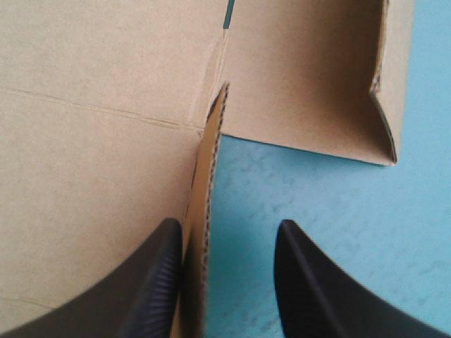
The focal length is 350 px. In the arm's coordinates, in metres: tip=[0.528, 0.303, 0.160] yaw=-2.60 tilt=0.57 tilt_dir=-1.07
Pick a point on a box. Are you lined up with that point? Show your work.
Box: at (110, 84)
Spot straight below the gripper: (223, 238)
Offset right in the image ≈ -0.063 m
Offset up in the image ≈ 0.081 m
Image right, in the arm's axes = (cos(yaw), sin(yaw)) = (cos(-2.60), sin(-2.60)) = (-0.857, -0.516)
Image up, in the arm's axes = (-sin(yaw), cos(yaw)) = (0.516, -0.857)
Move = offset right × image right + offset up × image up = -0.063 × (-0.857, -0.516) + 0.081 × (0.516, -0.857) = (0.096, -0.037) m
Target = tip + move = (0.528, 0.303) + (0.096, -0.037) = (0.624, 0.266) m
Distance to move = √(0.096² + (-0.037)²) = 0.103 m
Lined up (within 0.02 m)? 0.103 ≥ 0.02, so no
